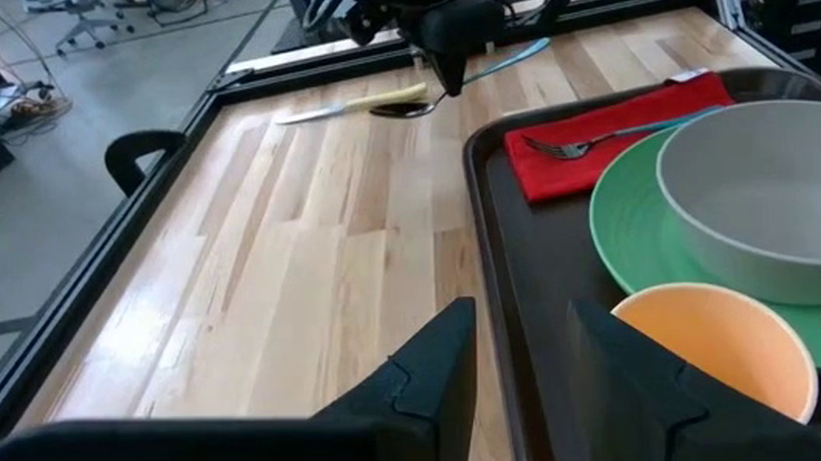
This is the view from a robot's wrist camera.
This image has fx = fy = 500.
left or right of the jaws: the cloth seen at (553,177)
Reply in plain English.
Right!
Looking at the image, does the pale grey bowl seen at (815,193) sit to the right of the end effector? (Y/N)
Y.
Please tell me the depth of the cloth seen at (553,177) as seen from the camera. Reply in plain English.
That's 468mm.
